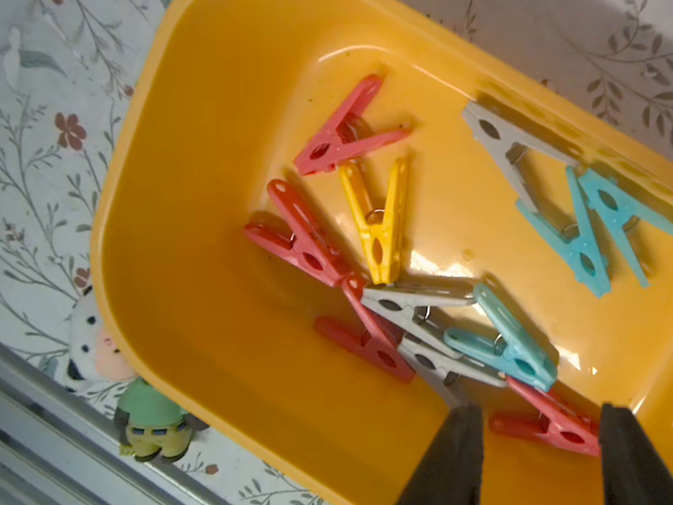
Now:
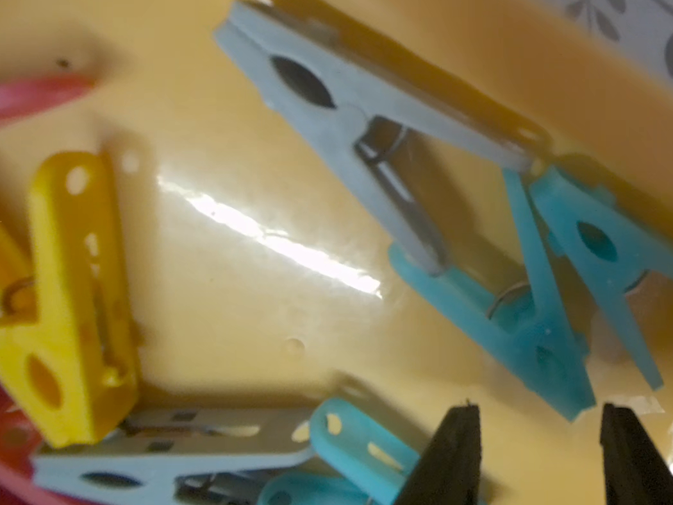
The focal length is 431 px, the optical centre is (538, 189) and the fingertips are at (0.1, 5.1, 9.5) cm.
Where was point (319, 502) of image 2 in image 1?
[472, 340]
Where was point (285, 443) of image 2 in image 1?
[462, 297]
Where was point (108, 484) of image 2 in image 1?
[387, 307]
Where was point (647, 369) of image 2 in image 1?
[637, 270]
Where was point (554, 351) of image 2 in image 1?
[588, 256]
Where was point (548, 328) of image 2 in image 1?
[585, 243]
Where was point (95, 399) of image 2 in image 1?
[391, 263]
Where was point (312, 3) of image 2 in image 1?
[492, 100]
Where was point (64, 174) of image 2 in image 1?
[399, 165]
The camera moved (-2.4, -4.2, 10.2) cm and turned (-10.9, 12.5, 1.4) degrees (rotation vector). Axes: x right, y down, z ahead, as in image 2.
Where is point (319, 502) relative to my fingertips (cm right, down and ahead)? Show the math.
Same point in image 1: (472, 340)
Lens distortion: small
With the camera's turn undone = (472, 340) rotated by (10.9, -12.5, -1.4) degrees = (379, 261)
Disparity in y = 261 - 502 = -241 px
Pixels from centre = 261 - 189 = 72 px
Depth = (focal length · move down - pixels from centre · move ahead) / disparity = (431 · (-4.2) - 72 · 10.2) / (-241) = (-1810.2 - 734.4) / (-241) = -2544.6 / (-241) = 10.6 cm
Right of the camera ≈ -5.5 cm
Down from the camera ≈ 7.2 cm
Offset = (right, down, depth) - fingertips = (-5.5, 7.2, 10.6) - (0.1, 5.1, 9.5) = (-5.6, 2.1, 1.1) cm
If I closed now, would that point be between the fingertips? no
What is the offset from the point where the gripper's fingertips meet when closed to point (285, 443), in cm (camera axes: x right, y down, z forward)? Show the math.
Same point in image 1: (462, 297)
Lens distortion: small
With the camera's turn undone = (462, 297) rotated by (10.9, -12.5, -1.4) degrees = (365, 220)
Disparity in y = 220 - 443 = -223 px
Pixels from centre = 220 - 189 = 31 px
Depth = (focal length · move down - pixels from centre · move ahead) / disparity = (431 · (-4.2) - 31 · 10.2) / (-223) = (-1810.2 - 316.2) / (-223) = -2126.4 / (-223) = 9.5 cm
Right of the camera ≈ -5.6 cm
Down from the camera ≈ 5.3 cm
Offset = (right, down, depth) - fingertips = (-5.6, 5.3, 9.5) - (0.1, 5.1, 9.5) = (-5.7, 0.2, 0.0) cm
If I closed now, would that point be between the fingertips? no
